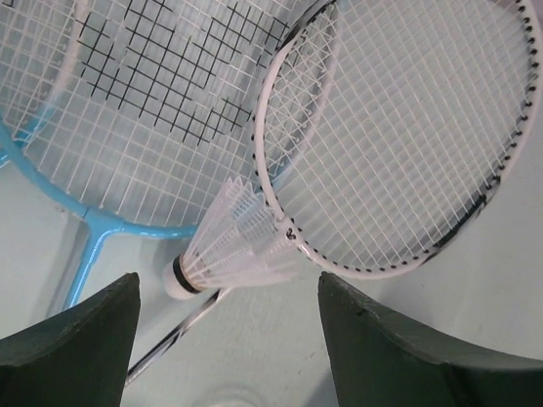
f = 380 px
(1) To bring the light-blue racket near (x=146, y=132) within the gripper's grasp, should the gripper travel toward the camera image's right side?
Solution: No
(2) If I add a logo on one half, which half makes it overlap the light-blue racket, left or right?
Solution: Left
(3) Suppose a haze effect is added that grows stronger toward the bottom of the picture; which of the white shuttlecock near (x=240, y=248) or the light-blue racket looks hazier?
Solution: The white shuttlecock
